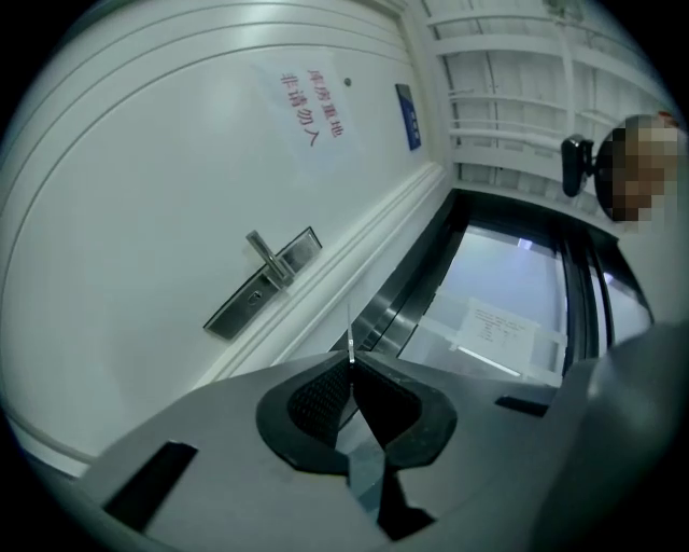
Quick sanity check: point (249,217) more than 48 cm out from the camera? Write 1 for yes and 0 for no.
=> 0
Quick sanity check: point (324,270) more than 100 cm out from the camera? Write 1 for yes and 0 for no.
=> 0
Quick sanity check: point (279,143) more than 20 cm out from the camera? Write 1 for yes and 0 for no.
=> 1
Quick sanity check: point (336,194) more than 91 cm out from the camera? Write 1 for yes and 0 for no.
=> 0
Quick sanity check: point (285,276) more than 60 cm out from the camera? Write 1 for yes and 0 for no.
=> 0
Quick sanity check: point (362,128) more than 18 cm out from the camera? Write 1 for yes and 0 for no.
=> 1
